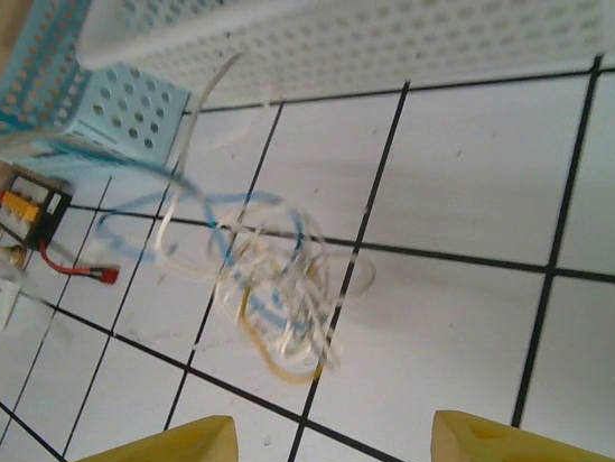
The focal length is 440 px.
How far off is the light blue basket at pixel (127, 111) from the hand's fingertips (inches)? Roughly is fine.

13 in

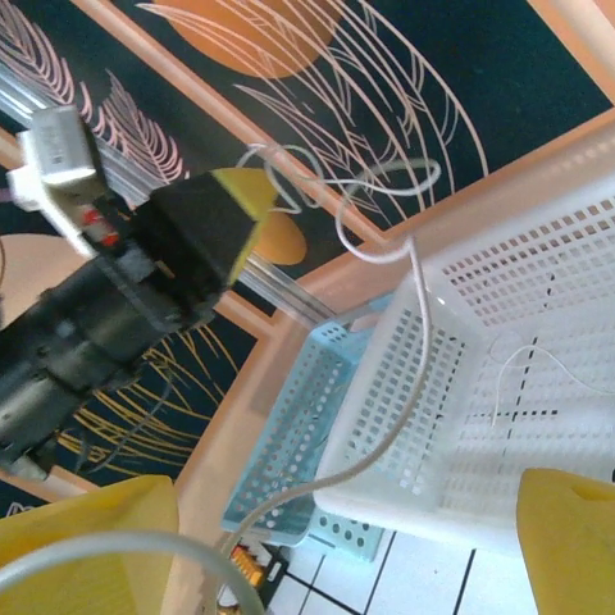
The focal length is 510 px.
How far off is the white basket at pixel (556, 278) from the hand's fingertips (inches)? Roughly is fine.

16 in

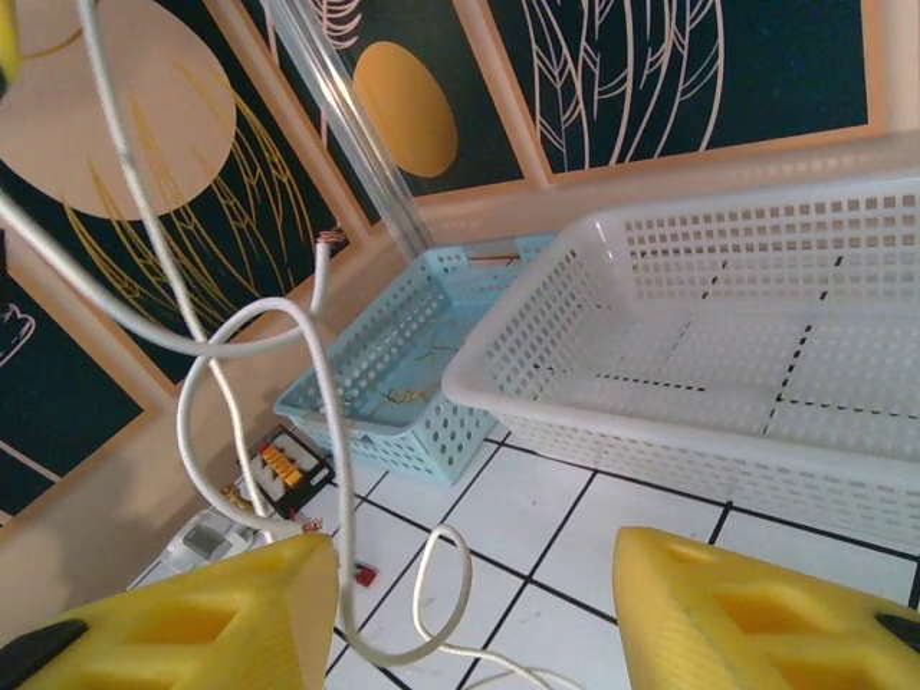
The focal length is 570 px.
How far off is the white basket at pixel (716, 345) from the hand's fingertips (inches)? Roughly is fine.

18 in

